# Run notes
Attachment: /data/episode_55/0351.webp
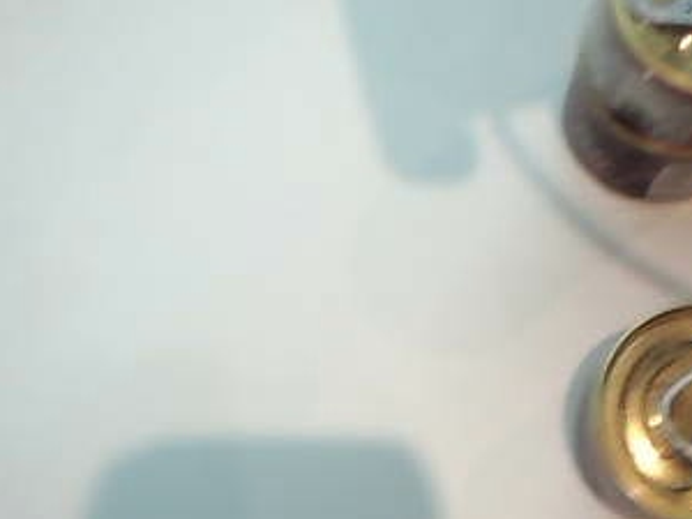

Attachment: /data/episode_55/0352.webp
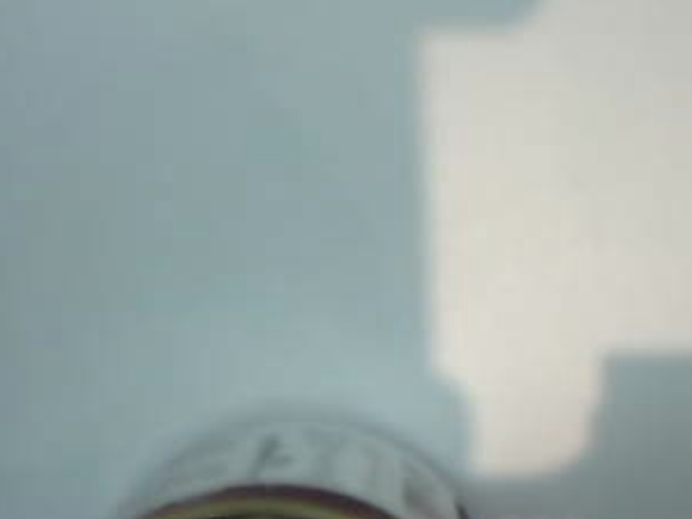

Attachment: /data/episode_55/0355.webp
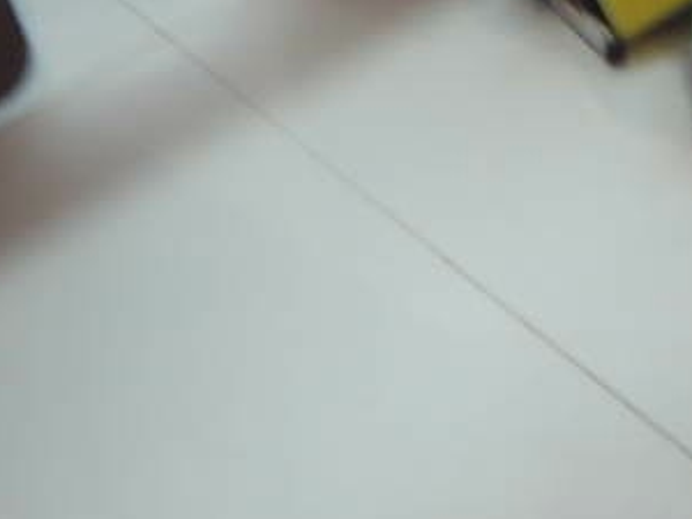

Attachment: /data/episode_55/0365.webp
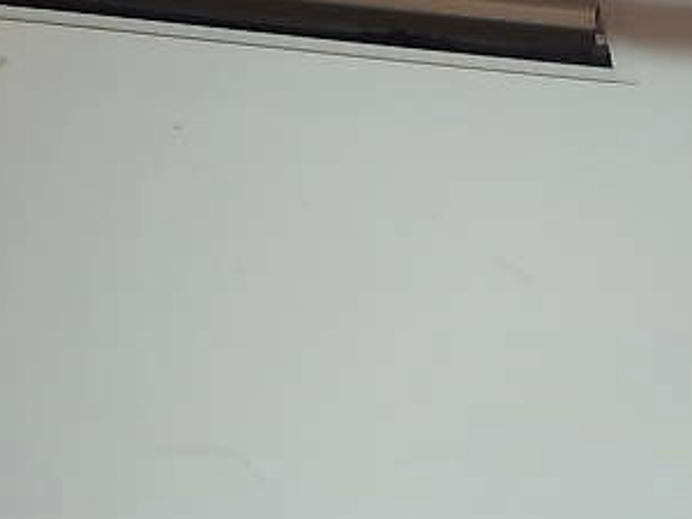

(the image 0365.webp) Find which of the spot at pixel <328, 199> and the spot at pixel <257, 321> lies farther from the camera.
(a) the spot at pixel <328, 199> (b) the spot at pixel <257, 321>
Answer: (a) the spot at pixel <328, 199>
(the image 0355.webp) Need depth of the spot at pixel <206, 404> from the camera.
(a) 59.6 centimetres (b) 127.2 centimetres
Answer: (a) 59.6 centimetres
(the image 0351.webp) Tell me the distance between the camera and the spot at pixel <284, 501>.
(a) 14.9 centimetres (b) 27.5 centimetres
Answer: (b) 27.5 centimetres
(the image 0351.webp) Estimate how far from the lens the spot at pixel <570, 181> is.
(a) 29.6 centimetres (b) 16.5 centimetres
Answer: (a) 29.6 centimetres
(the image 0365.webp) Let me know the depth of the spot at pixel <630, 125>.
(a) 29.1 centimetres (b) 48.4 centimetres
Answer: (b) 48.4 centimetres
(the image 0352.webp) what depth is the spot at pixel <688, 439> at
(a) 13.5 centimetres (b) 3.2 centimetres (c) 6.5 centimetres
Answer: (a) 13.5 centimetres
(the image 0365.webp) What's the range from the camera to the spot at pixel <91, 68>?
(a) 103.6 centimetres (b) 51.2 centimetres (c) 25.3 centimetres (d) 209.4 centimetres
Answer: (b) 51.2 centimetres
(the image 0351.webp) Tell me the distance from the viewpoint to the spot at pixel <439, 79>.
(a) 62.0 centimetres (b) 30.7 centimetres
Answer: (b) 30.7 centimetres
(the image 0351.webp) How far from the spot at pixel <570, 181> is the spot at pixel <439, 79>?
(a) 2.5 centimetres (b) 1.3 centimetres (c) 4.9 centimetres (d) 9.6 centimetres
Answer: (c) 4.9 centimetres
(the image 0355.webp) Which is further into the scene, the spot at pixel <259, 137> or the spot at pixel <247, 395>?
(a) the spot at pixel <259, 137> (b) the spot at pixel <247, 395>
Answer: (a) the spot at pixel <259, 137>
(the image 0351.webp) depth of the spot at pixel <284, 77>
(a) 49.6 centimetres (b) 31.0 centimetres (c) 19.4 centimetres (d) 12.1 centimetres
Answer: (b) 31.0 centimetres
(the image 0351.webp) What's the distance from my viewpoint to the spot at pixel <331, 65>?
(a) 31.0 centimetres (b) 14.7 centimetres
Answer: (a) 31.0 centimetres
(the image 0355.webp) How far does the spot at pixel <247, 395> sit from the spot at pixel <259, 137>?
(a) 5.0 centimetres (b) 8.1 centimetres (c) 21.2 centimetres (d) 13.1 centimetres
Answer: (c) 21.2 centimetres
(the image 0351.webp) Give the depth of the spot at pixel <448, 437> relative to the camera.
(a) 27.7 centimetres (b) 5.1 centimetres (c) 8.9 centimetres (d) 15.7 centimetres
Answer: (a) 27.7 centimetres
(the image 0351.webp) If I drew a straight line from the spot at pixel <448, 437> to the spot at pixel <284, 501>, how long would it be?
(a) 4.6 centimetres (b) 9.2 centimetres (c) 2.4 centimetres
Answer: (a) 4.6 centimetres
